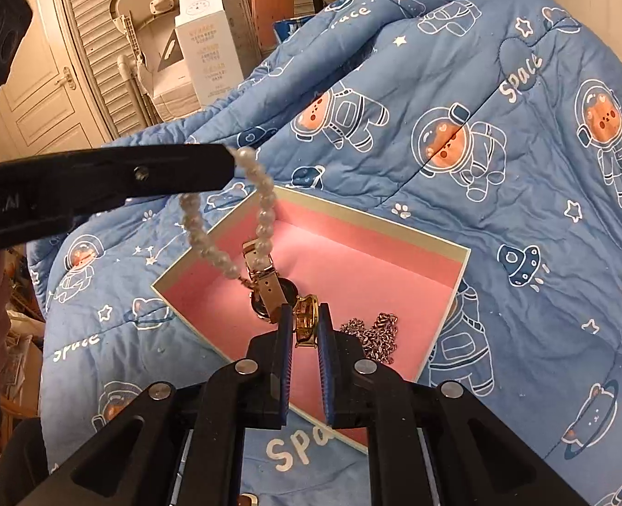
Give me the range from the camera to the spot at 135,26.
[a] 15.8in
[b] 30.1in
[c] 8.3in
b
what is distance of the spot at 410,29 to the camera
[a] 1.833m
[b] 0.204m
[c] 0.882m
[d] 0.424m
b
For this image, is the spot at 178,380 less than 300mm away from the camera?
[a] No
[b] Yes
b
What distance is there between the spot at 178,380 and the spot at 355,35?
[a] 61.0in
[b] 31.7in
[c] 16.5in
c
